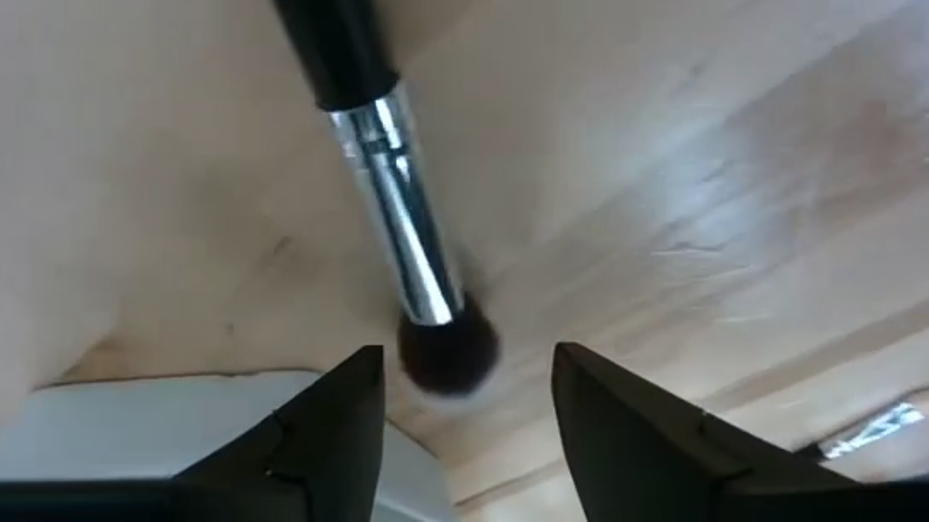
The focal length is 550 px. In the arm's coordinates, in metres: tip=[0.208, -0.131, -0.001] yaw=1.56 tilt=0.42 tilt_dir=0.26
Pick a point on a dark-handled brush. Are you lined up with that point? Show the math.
Dark-handled brush: pixel (390, 203)
Where the gripper would land: (464, 313)
Error right in the picture: about -0.015 m
Error up in the picture: about 0.039 m
Picture right, in the arm's axes = (cos(yaw), sin(yaw)) = (cos(1.56), sin(1.56)) = (0.011, 1.000)
Picture up, in the arm's axes = (-sin(yaw), cos(yaw)) = (-1.000, 0.011)
Move = error right * picture right + error up * picture up = -0.015 * (0.011, 1.000) + 0.039 * (-1.000, 0.011) = (-0.039, -0.015) m
Target = tip + move = (0.208, -0.131) + (-0.039, -0.015) = (0.169, -0.146) m
Length of the move = sqrt((-0.039)^2 + (-0.015)^2) = 0.042 m
Lined up (within 0.02 m)? 0.042 >= 0.02, so no
